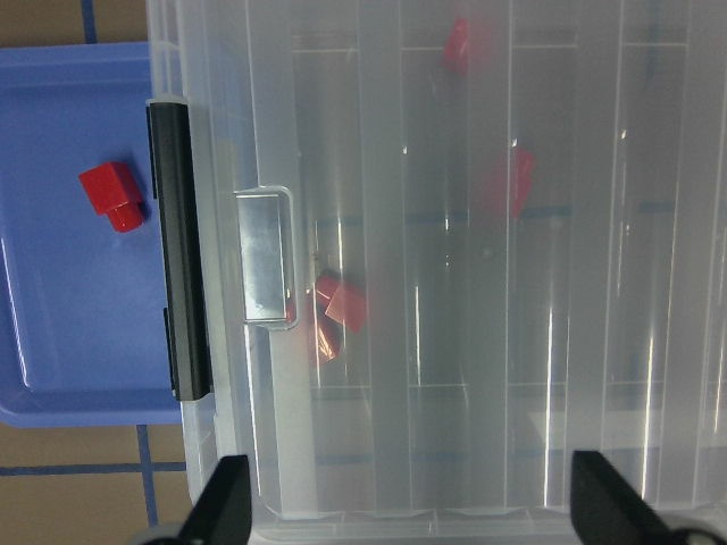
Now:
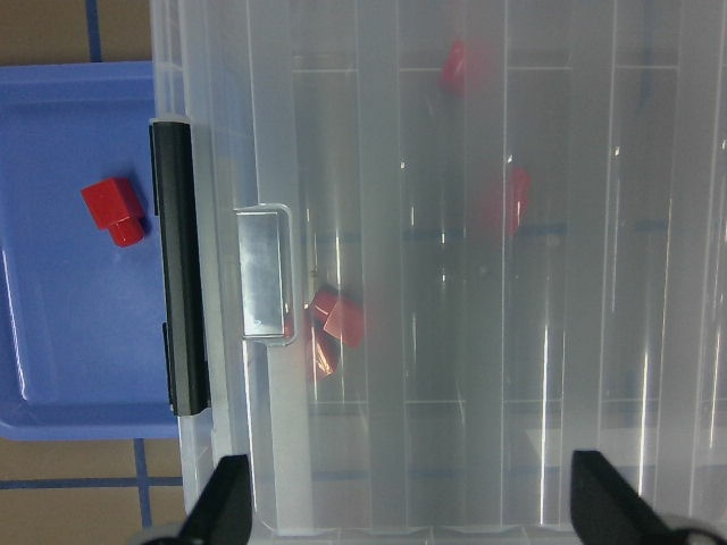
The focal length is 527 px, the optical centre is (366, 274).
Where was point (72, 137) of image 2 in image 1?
[68, 121]
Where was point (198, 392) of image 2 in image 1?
[200, 377]
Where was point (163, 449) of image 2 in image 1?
[166, 434]
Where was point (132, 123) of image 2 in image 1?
[129, 106]
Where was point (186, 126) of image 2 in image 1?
[184, 107]
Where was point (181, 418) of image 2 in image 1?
[183, 403]
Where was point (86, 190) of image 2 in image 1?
[84, 174]
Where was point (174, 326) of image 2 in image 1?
[175, 311]
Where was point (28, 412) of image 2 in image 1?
[30, 399]
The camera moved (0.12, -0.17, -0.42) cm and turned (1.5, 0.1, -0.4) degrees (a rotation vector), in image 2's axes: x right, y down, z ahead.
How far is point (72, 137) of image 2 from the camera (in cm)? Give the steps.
Same point in image 1: (68, 121)
Lens distortion: small
Corrected for the turn = (68, 121) rotated by (-1.5, -0.1, 0.4) degrees = (70, 134)
Shift in y = 134 - 137 = -3 px, too small to triangulate
Depth by eye: about 46.8 cm
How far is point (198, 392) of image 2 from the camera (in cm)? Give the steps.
Same point in image 1: (200, 377)
Lens distortion: small
Corrected for the turn = (200, 377) rotated by (-1.5, -0.1, 0.4) degrees = (197, 390)
Shift in y = 390 - 392 = -2 px, too small to triangulate
Depth by eye: about 31.8 cm
